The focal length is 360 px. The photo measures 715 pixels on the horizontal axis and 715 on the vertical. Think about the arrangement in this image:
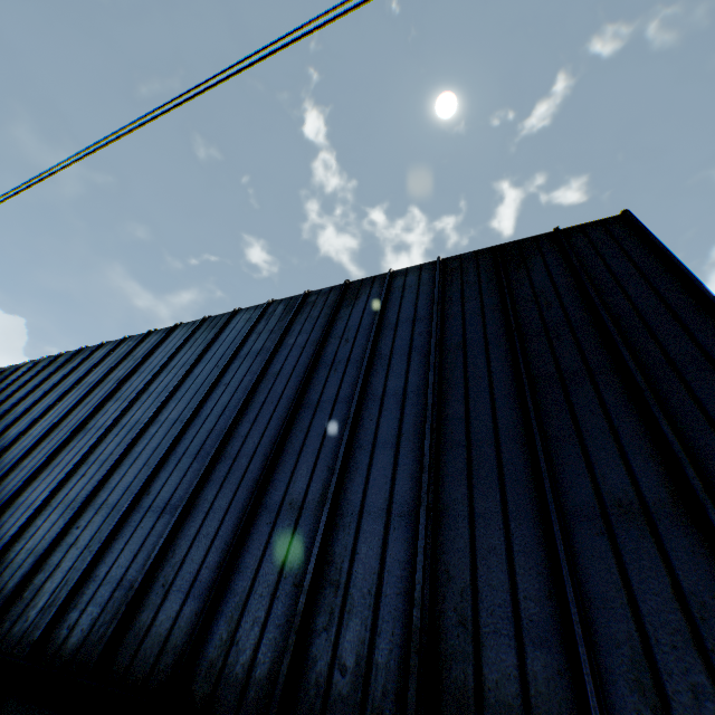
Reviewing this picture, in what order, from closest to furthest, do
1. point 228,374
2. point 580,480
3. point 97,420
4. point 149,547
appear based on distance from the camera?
point 580,480, point 149,547, point 228,374, point 97,420

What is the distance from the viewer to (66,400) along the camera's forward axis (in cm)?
1218

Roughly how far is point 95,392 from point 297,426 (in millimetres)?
8901

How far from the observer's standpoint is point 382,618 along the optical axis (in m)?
4.02

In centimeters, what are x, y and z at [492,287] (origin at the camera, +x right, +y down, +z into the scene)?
(306, -159, 812)

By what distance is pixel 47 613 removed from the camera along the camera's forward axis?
5.74 metres

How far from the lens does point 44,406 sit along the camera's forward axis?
41.1 ft

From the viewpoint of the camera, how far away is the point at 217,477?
669 cm

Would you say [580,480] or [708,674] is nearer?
[708,674]

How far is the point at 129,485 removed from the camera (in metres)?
7.47

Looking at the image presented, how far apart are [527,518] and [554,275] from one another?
544 centimetres

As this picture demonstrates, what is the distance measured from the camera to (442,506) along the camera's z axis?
4730mm

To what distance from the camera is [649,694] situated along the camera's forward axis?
2.94 m

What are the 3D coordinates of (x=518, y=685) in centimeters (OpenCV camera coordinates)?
(146, 297, 324)

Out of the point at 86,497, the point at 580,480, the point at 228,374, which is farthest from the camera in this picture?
the point at 228,374

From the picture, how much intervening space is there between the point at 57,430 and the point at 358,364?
9636 mm

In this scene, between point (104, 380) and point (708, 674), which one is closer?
point (708, 674)

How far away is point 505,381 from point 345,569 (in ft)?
12.3

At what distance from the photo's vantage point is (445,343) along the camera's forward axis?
723 cm

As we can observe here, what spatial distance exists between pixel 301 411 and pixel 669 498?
18.6 feet

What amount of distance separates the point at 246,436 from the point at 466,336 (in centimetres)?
489

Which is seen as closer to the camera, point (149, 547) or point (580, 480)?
point (580, 480)

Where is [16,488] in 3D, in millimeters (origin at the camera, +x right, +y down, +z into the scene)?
(-8600, 3308, 9008)
